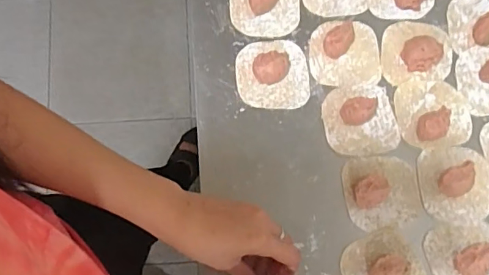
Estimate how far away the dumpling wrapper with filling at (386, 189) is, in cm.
48.6
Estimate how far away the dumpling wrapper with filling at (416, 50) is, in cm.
52.6
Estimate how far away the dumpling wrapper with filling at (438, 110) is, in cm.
50.5
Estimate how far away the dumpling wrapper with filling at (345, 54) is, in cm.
52.0
